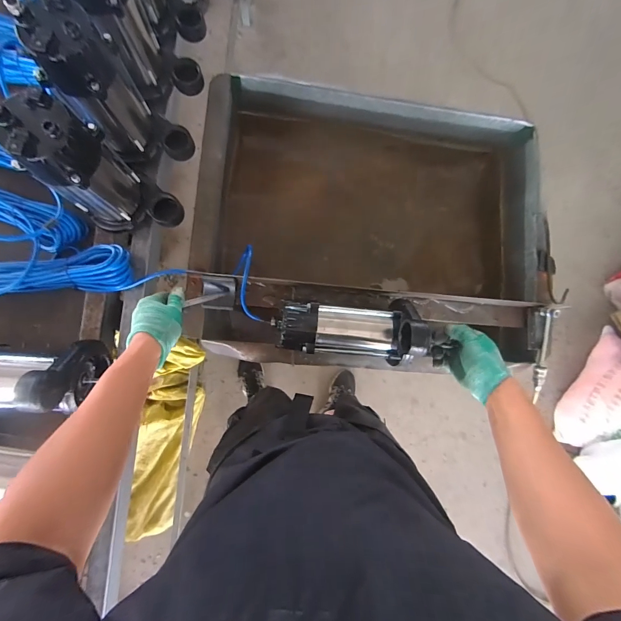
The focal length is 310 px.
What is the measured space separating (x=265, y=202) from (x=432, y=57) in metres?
1.369

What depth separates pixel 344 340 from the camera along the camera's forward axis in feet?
1.756

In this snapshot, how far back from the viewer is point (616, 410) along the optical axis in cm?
129.9

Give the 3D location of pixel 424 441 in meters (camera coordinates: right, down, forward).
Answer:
(0.516, 0.593, 1.412)

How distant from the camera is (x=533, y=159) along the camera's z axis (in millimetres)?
722

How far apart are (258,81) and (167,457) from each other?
4.160ft

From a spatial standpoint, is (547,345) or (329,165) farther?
(329,165)

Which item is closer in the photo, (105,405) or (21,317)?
(105,405)

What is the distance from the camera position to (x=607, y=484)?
4.590 ft

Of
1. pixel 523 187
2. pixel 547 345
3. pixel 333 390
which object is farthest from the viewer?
pixel 333 390

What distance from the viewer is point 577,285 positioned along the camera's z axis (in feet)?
5.189

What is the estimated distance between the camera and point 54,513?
291 mm

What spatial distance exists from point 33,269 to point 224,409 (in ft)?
3.100

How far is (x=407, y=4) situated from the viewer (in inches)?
60.93

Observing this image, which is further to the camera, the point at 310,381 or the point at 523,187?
the point at 310,381

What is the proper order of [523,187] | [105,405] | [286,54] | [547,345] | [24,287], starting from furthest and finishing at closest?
[286,54], [523,187], [547,345], [24,287], [105,405]

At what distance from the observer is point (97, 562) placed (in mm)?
531

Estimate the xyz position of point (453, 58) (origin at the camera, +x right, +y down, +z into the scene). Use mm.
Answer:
(679, -1196, 1486)

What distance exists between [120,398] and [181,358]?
729 mm

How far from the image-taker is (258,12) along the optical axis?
1.389 m

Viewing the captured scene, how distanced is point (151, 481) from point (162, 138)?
1.192 meters

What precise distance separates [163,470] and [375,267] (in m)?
1.109

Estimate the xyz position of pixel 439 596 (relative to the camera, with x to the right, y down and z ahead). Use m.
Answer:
(0.083, 0.183, 0.201)
